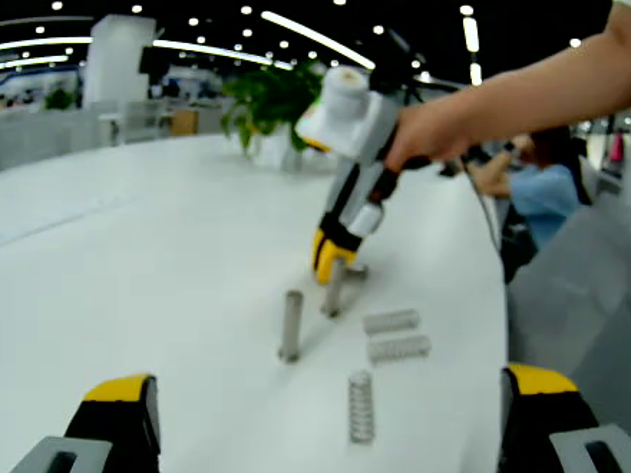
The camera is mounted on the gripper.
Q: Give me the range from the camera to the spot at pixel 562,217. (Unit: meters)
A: 0.792m
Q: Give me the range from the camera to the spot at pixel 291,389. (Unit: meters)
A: 0.190m
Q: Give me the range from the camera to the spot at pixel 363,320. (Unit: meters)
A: 0.261m
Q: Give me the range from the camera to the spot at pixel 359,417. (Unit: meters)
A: 0.171m
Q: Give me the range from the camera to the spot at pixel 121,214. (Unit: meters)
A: 0.399m
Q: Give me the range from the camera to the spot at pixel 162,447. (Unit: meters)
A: 0.128m
